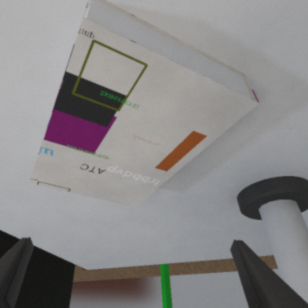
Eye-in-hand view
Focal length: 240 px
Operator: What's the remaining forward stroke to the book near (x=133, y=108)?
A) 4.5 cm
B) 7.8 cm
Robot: B
